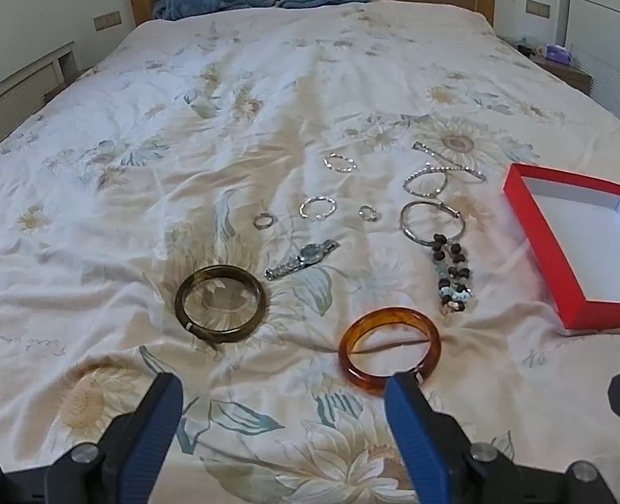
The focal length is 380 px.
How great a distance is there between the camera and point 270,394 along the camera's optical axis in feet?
0.81

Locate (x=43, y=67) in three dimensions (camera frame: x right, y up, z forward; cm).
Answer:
(-135.7, 100.3, 142.7)

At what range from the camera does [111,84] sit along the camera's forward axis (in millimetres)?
907

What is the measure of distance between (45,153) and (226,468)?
0.70 meters

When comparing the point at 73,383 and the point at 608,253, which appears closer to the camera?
the point at 73,383

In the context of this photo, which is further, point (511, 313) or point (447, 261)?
point (447, 261)

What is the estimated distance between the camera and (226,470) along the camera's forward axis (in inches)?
7.14

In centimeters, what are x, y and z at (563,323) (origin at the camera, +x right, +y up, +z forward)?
(22.0, -5.7, 26.7)

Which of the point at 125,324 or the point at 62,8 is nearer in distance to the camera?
the point at 125,324

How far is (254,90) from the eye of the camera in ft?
2.24

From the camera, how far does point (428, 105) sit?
1.969ft

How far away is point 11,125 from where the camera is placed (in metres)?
1.26

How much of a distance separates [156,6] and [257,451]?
5.540 feet

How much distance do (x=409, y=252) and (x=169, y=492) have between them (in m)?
0.28

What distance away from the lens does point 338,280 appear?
325 mm

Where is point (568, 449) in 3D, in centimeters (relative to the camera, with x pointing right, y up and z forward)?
(18.5, -13.2, 19.0)

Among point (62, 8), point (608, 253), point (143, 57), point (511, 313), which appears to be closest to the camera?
point (511, 313)

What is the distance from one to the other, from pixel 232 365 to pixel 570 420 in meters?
0.26

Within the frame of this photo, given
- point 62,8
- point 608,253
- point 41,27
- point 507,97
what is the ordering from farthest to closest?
point 62,8 > point 41,27 > point 507,97 > point 608,253

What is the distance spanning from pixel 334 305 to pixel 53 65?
83.97 inches

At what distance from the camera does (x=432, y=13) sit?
1259mm

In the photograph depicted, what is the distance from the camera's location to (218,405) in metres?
0.24

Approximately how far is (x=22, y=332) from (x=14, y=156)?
1.946 ft
